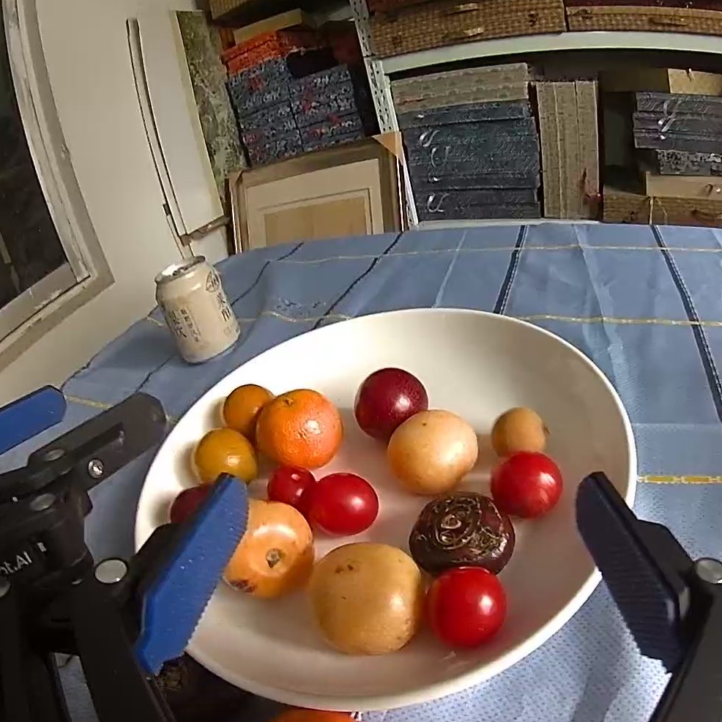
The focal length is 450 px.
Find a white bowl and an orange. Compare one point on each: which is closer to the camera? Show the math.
White bowl: at (480, 363), depth ≈ 28.7 cm
Orange: at (297, 430), depth ≈ 22.8 cm
Compare the depths: 22.8 < 28.7
Answer: orange
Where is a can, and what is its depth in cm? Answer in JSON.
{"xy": [195, 307], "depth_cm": 37.4}
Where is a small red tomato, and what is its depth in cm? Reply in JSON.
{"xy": [468, 598], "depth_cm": 13.7}
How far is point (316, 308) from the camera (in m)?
0.454
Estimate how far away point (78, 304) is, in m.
1.035
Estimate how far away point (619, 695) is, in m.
0.120
